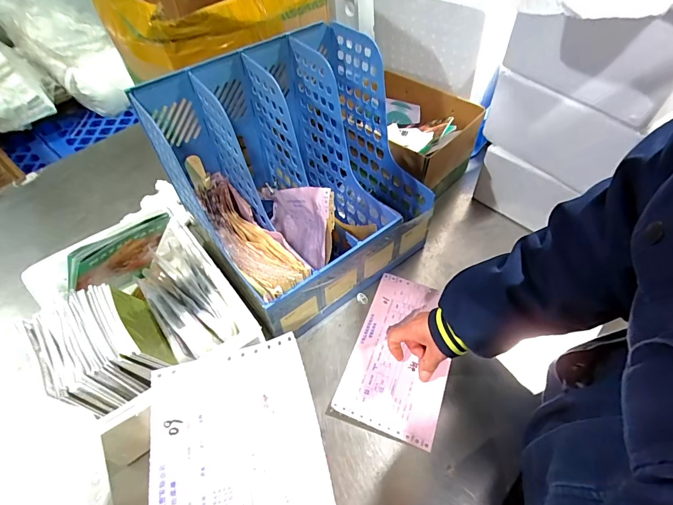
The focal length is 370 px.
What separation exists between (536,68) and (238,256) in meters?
0.49

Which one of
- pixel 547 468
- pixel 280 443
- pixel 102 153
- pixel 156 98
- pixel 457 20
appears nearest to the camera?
pixel 280 443

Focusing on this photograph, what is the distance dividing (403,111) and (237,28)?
382 mm

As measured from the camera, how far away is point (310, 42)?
54.2 cm

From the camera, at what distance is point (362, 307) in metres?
0.61

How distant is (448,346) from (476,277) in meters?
0.11

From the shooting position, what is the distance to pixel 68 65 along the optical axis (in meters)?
1.56

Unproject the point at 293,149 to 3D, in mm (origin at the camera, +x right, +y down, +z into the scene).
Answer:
(-61, -144, 516)

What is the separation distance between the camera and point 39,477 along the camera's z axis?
0.45 m

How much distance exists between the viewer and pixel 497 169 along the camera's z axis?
66.3 centimetres

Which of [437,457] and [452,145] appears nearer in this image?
[437,457]

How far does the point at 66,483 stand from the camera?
45.0cm

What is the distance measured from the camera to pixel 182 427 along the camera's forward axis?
0.31 meters

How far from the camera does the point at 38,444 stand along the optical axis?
47.0cm

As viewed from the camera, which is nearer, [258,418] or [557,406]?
[258,418]

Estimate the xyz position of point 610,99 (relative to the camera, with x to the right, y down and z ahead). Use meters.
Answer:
(0.348, -0.194, 0.465)

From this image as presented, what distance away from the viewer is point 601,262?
34.4 centimetres

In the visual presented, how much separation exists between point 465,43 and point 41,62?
1.80m

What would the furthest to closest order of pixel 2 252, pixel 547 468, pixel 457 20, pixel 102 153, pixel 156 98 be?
pixel 102 153 > pixel 2 252 > pixel 457 20 > pixel 156 98 > pixel 547 468

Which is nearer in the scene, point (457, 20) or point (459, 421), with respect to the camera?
point (459, 421)

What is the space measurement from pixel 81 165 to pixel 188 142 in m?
0.44

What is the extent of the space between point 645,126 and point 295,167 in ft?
1.50

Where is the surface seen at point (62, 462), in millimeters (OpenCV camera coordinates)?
(-343, 263, 459)
